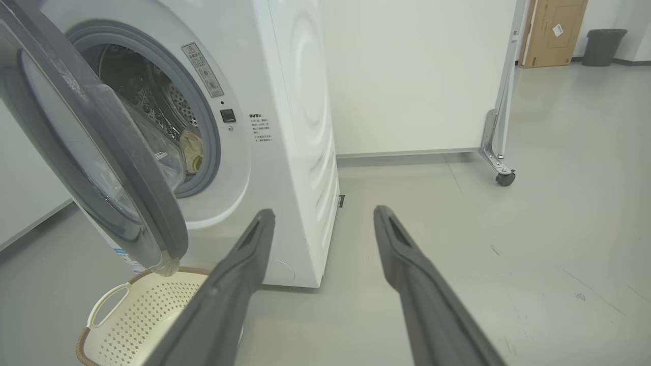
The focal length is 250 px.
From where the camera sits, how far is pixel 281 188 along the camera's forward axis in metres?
0.465

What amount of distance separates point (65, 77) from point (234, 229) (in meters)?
0.392

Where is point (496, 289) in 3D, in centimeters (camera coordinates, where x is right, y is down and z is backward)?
(40.6, 25.2, -59.3)

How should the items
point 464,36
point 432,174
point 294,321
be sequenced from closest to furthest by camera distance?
point 294,321, point 464,36, point 432,174

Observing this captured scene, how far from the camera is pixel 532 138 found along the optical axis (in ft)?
3.912

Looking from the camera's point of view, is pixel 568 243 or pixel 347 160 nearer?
pixel 568 243

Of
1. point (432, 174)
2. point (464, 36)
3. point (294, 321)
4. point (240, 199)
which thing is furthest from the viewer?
point (432, 174)

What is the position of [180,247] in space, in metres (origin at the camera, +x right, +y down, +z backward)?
(-0.192, 0.084, -0.330)

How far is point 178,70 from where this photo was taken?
1.266 feet

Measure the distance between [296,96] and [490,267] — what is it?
635mm

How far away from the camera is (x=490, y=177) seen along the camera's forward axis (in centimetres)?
97.2

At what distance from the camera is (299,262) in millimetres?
579

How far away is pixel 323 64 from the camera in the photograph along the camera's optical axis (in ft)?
2.168

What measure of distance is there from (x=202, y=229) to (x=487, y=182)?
0.974m

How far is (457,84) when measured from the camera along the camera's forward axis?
0.911 metres

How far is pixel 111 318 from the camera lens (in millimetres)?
529

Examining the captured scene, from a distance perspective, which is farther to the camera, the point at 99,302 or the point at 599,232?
the point at 599,232

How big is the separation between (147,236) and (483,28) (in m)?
1.070

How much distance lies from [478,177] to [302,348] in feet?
2.858

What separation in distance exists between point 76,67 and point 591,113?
6.763 feet

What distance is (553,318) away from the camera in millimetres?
516

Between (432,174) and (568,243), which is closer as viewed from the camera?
(568,243)

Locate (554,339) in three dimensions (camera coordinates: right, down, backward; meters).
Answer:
(0.459, 0.312, -0.483)
